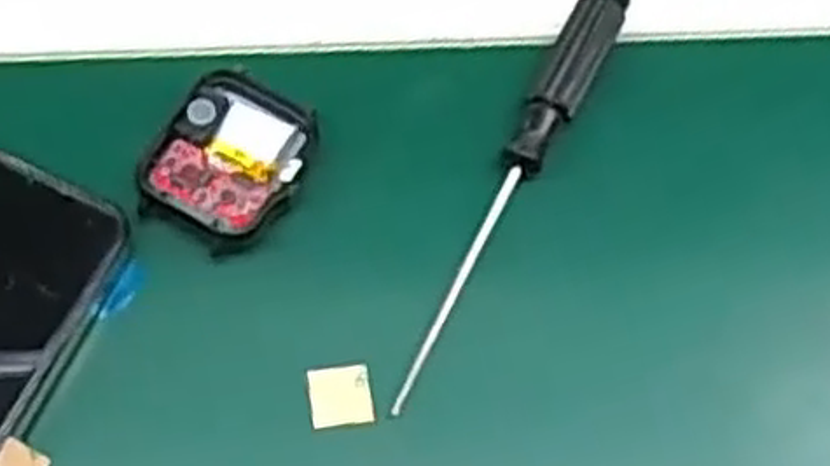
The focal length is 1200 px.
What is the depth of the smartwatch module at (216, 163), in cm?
31.7
